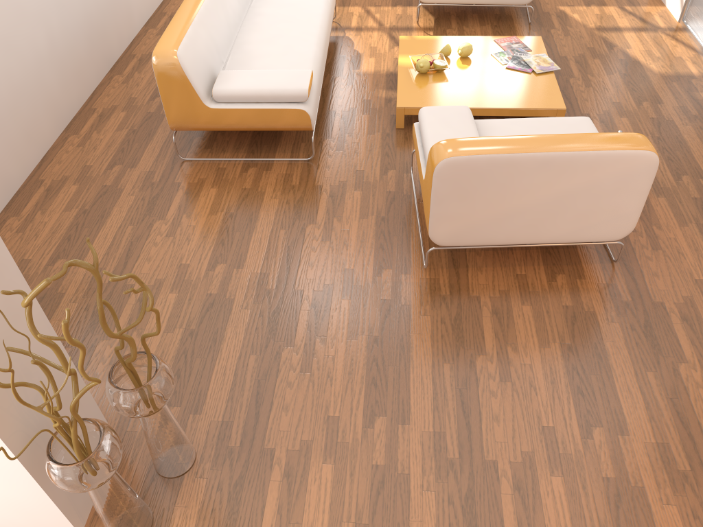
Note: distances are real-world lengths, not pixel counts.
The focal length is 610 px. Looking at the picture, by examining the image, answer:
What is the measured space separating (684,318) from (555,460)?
3.14 feet

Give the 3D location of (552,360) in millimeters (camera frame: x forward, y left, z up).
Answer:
(2473, -819, -395)

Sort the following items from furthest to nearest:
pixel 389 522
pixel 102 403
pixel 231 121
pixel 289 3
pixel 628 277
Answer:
pixel 289 3
pixel 231 121
pixel 628 277
pixel 102 403
pixel 389 522

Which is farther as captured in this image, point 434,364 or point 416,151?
point 416,151

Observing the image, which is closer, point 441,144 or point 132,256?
point 441,144

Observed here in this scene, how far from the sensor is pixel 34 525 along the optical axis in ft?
6.52

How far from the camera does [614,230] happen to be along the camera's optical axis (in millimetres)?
2668

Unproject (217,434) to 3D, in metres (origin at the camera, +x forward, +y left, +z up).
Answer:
(2.28, 0.50, -0.64)

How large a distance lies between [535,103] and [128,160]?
96.0 inches

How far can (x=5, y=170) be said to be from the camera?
10.9 feet

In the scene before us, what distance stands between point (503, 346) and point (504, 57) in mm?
2346

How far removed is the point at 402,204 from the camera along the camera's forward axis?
323 cm

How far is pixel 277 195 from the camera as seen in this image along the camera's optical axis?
10.9 ft

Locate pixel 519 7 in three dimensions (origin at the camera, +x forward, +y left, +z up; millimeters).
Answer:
(5056, -1394, 2129)

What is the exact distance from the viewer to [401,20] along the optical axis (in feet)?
16.2

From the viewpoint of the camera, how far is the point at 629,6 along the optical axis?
197 inches

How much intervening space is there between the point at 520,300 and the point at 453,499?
3.24 ft

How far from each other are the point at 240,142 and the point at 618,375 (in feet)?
8.09

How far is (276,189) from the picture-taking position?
3.36 m

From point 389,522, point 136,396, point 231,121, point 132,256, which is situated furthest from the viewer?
point 231,121

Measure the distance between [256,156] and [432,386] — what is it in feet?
6.11

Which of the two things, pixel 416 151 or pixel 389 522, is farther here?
pixel 416 151

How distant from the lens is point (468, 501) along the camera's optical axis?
206cm
